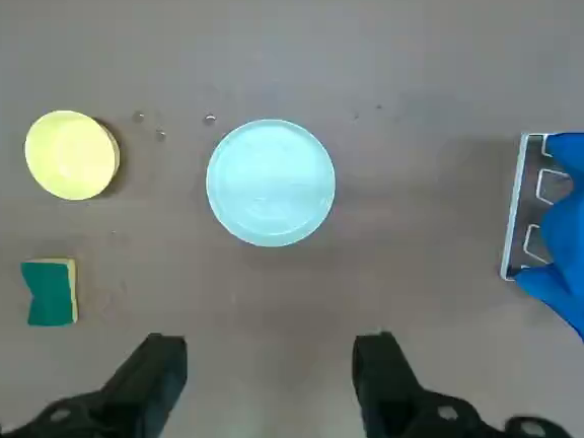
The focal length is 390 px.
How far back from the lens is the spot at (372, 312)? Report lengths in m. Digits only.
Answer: 0.630
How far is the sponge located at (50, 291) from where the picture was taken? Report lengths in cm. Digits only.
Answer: 59.2
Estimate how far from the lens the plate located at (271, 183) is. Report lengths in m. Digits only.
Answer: 0.577
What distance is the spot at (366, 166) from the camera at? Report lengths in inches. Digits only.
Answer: 22.5
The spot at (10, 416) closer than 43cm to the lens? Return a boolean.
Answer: false
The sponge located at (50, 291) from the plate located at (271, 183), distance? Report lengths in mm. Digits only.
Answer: 372
